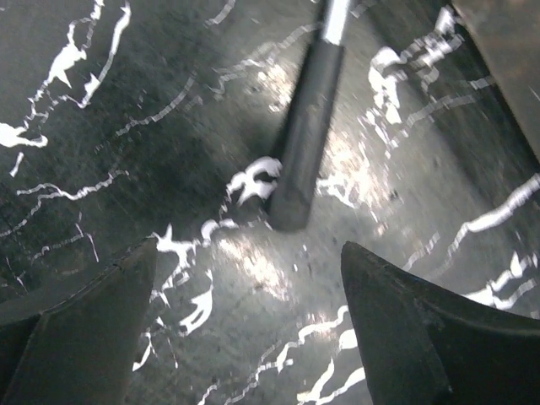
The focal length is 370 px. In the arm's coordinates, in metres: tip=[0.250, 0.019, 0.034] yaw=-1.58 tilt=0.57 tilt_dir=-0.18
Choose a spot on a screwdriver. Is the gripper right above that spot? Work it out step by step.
Screwdriver: at (315, 92)
Going straight down, the gripper lands at: (241, 227)
Error right in the image ≈ 0.031 m
Error up in the image ≈ 0.061 m
Image right, in the arm's axes = (cos(yaw), sin(yaw)) = (cos(-1.58), sin(-1.58)) = (-0.009, -1.000)
Image up, in the arm's axes = (-sin(yaw), cos(yaw)) = (1.000, -0.009)
Move = error right * image right + error up * image up = 0.031 * (-0.009, -1.000) + 0.061 * (1.000, -0.009) = (0.061, -0.032) m
Target = tip + move = (0.250, 0.019) + (0.061, -0.032) = (0.311, -0.013) m
Length of the move = sqrt(0.061^2 + (-0.032)^2) = 0.069 m
Lined up (within 0.02 m)? 0.069 >= 0.02, so no
